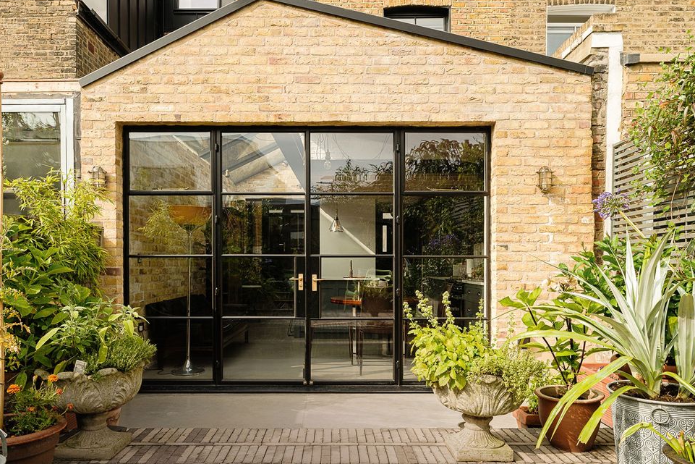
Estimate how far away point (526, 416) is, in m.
4.254
